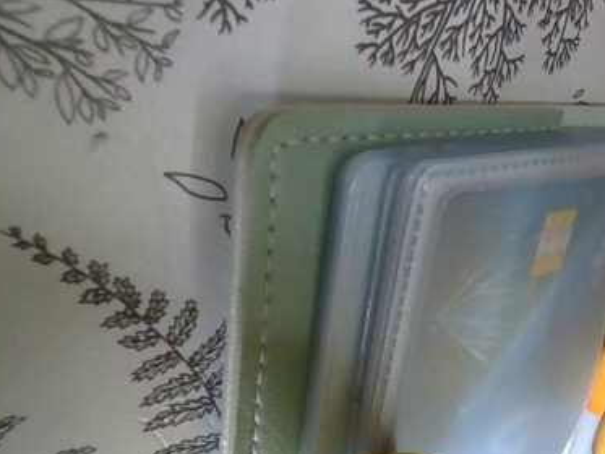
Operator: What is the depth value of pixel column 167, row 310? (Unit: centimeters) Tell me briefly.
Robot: Pixel column 167, row 310 lies at roughly 7.6 centimeters from the camera.
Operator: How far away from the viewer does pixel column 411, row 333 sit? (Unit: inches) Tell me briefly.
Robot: Pixel column 411, row 333 is at a depth of 3.3 inches.
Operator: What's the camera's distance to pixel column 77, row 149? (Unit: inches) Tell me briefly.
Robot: The distance from the camera to pixel column 77, row 149 is 2.5 inches.
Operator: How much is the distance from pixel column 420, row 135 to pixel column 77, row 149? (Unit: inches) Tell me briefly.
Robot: As the crow flies, pixel column 420, row 135 to pixel column 77, row 149 is 1.7 inches.
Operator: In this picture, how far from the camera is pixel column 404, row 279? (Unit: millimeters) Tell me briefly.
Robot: The z-distance from the camera to pixel column 404, row 279 is 79 millimeters.
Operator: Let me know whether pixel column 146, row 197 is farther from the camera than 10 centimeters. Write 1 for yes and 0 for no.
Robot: 0
